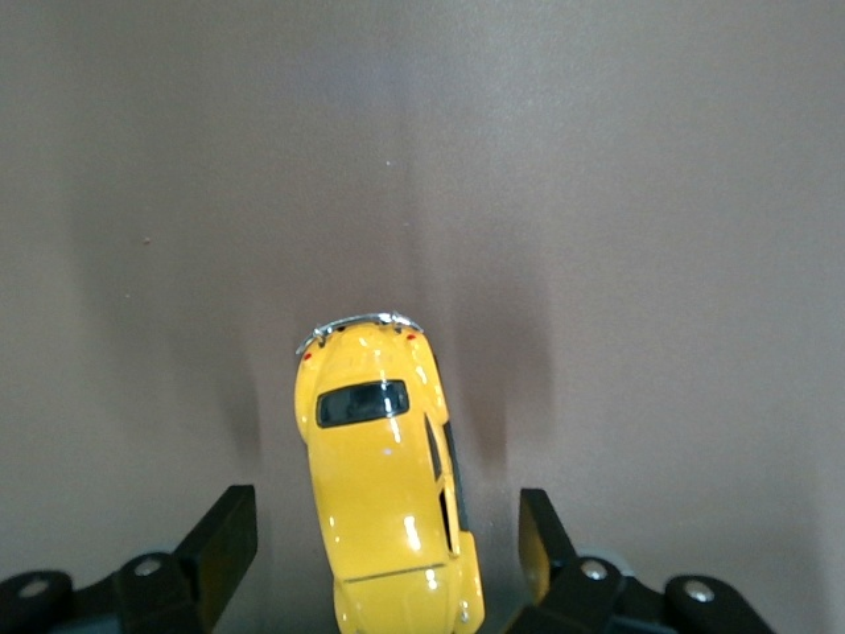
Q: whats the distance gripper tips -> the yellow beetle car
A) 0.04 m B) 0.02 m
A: A)
